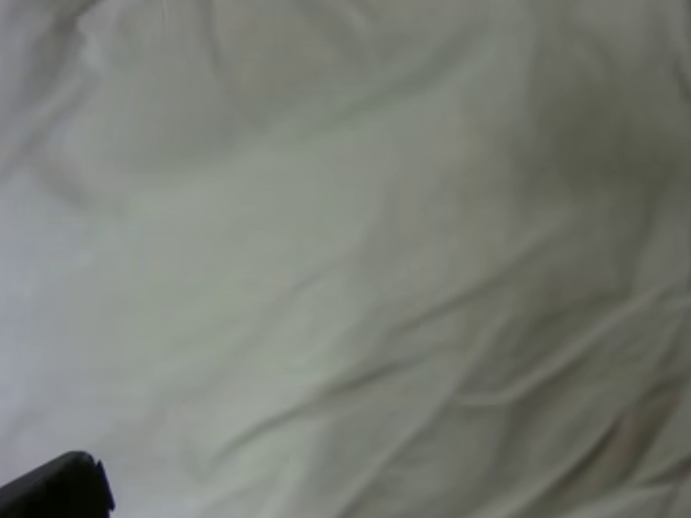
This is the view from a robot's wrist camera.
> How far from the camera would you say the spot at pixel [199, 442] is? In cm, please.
Approximately 22.6 cm.
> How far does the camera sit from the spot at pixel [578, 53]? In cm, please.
About 17.5 cm from the camera.
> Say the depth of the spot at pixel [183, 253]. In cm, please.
22.0 cm, roughly.
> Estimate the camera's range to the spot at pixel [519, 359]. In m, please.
I'd say 0.190 m.
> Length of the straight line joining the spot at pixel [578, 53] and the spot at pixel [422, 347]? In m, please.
Estimated: 0.096 m.
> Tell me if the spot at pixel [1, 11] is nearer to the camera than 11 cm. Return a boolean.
false
